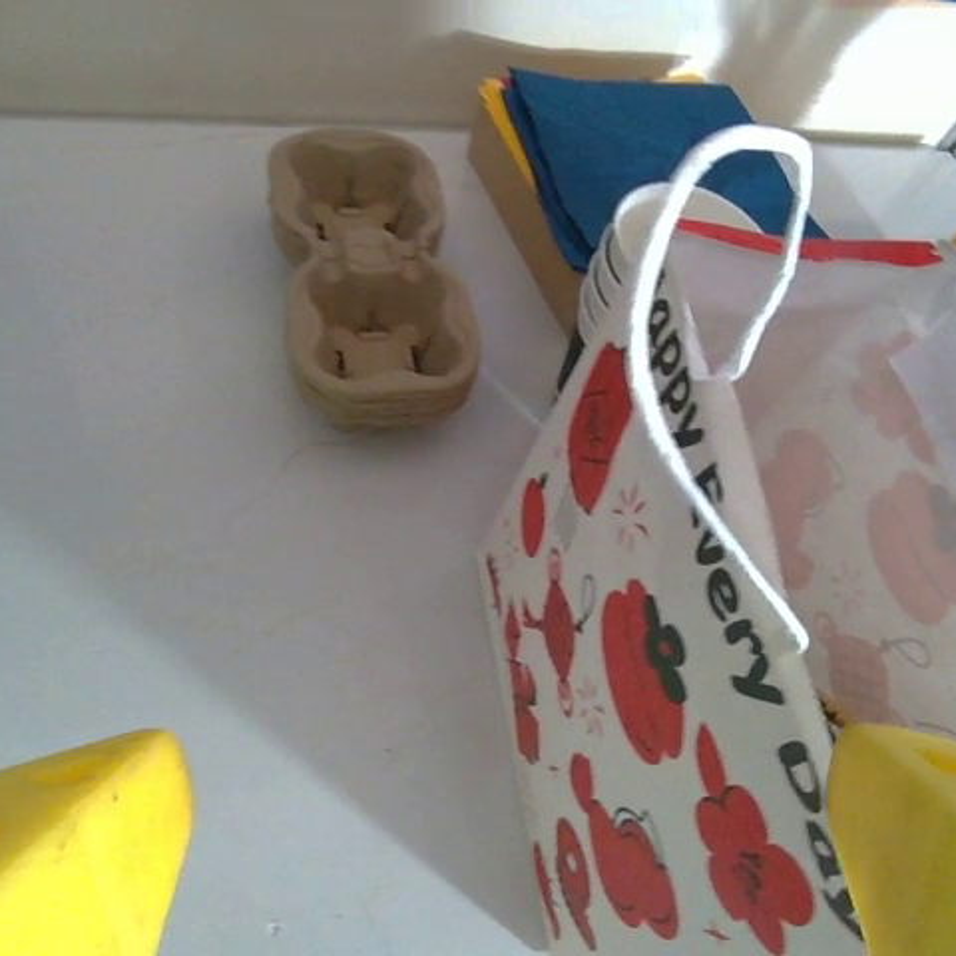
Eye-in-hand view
> If the robot was trying to centre the bag at (682,477), did its aim overshoot to the left?
yes
> Once the photo is flipped left to right, which side of the frame holds the bag at (682,477), left or right?
left
